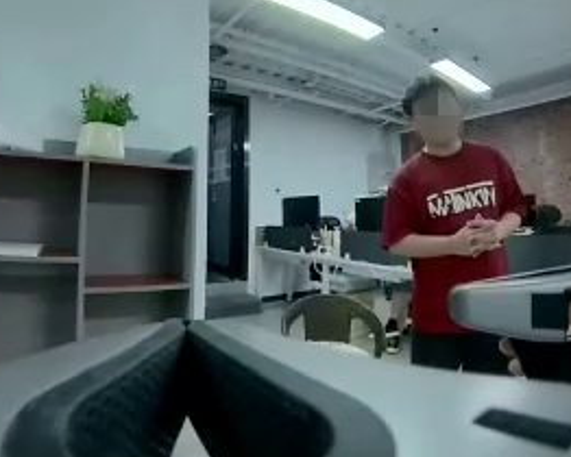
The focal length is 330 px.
Operator: Compared with the point at (171, 155), is the point at (338, 68) closer to the camera?
Options: Yes | No
Robot: No
Operator: Compare the point at (277, 16) with the point at (105, 305): which one is closer to the camera?
Options: the point at (105, 305) | the point at (277, 16)
Robot: the point at (105, 305)
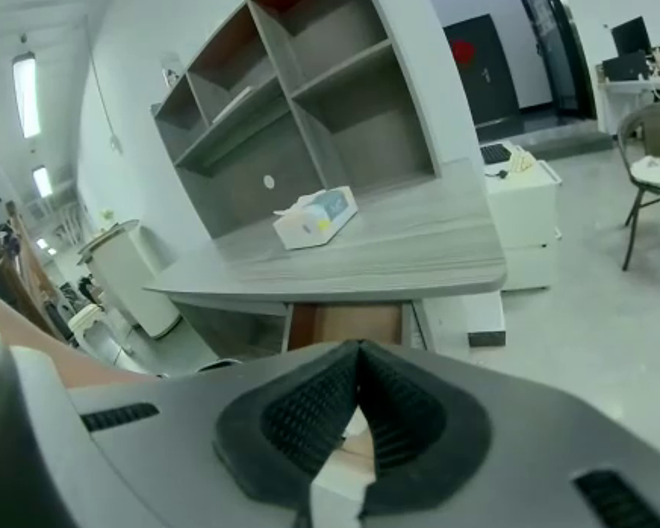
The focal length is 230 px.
Operator: Compared with the grey desk @ (386, 253), is the tissue box @ (315, 215) closer to the camera?
Options: Yes | No
Robot: No
Operator: Compare the point at (501, 65) with the point at (285, 260): which one is closer to the camera?
Options: the point at (501, 65) | the point at (285, 260)
Robot: the point at (285, 260)
